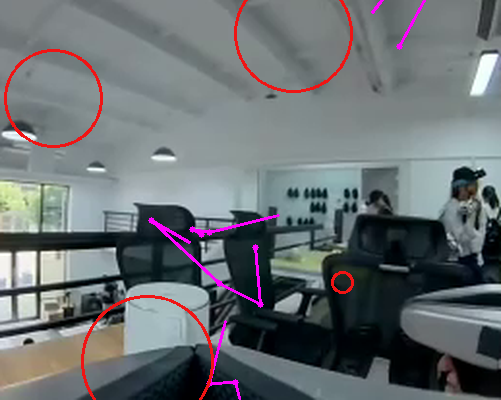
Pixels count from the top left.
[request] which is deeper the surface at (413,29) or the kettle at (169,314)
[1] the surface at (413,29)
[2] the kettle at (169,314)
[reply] 1
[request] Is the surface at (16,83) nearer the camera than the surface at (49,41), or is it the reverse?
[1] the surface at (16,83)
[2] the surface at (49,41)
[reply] 2
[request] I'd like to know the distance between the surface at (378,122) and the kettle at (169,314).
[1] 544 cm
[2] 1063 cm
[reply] 1
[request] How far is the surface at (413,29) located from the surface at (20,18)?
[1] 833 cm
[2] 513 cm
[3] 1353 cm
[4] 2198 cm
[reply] 2
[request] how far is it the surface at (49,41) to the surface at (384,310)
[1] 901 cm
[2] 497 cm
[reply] 2
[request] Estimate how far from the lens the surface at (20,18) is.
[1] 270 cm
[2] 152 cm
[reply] 1
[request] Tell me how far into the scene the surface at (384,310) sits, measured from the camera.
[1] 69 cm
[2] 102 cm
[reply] 2
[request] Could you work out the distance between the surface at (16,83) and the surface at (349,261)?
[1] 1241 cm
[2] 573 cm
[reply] 2
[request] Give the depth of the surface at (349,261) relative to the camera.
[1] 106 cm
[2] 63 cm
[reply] 1
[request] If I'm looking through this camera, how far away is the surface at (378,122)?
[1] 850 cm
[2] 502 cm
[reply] 2
